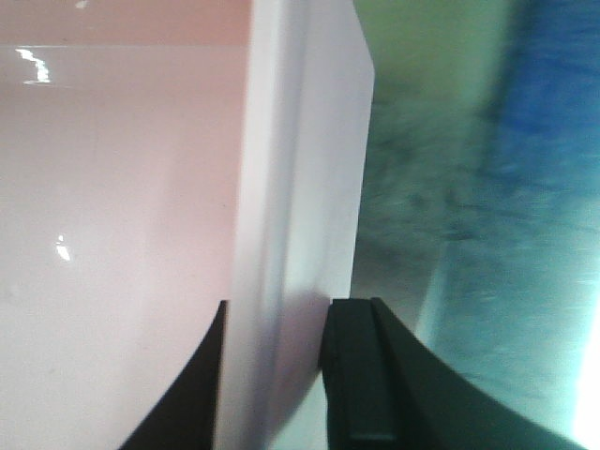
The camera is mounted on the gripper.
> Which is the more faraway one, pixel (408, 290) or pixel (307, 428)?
Checking pixel (408, 290) against pixel (307, 428), the farther from the camera turns out to be pixel (408, 290).
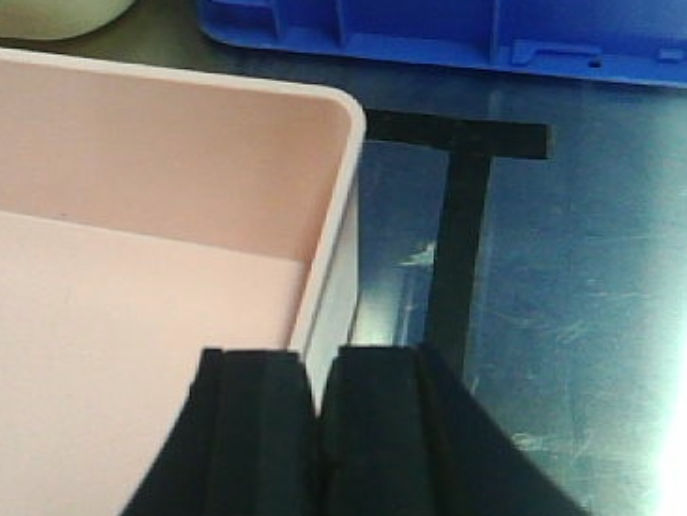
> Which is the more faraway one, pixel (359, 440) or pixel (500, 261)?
Checking pixel (359, 440) against pixel (500, 261), the farther from the camera turns out to be pixel (500, 261).
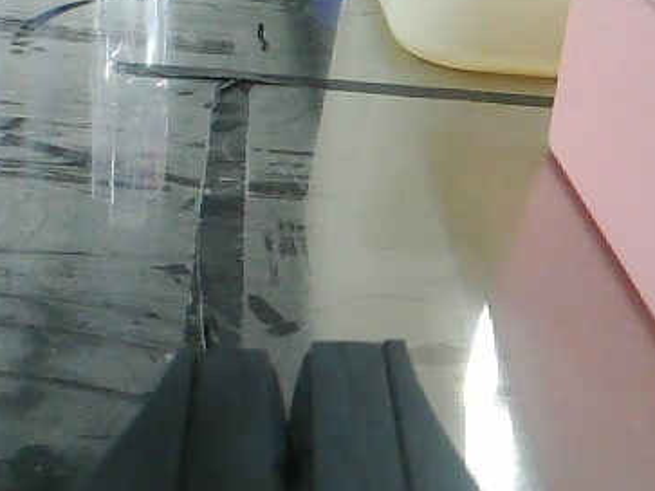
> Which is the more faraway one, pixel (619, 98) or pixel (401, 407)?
Checking pixel (619, 98) against pixel (401, 407), the farther from the camera turns out to be pixel (619, 98).
